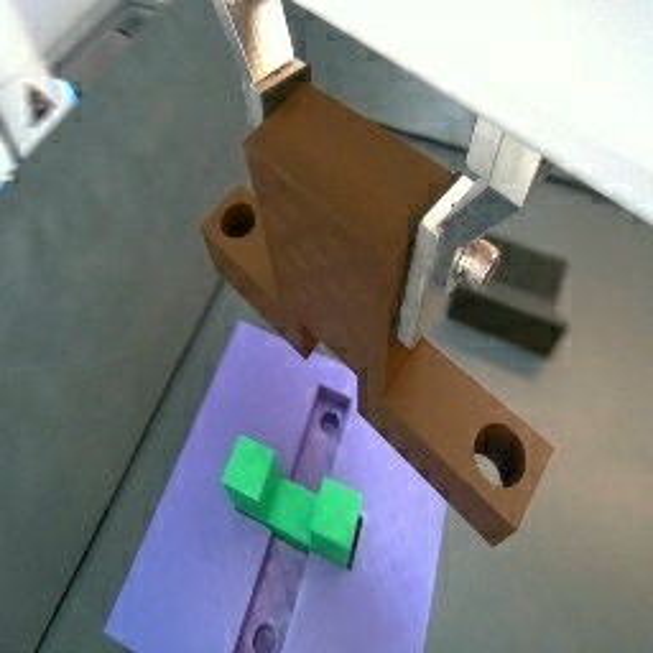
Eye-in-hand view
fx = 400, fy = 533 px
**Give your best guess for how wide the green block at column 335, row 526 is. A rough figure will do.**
3 cm

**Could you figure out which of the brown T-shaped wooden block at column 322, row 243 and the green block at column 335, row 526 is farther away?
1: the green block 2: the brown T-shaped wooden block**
1

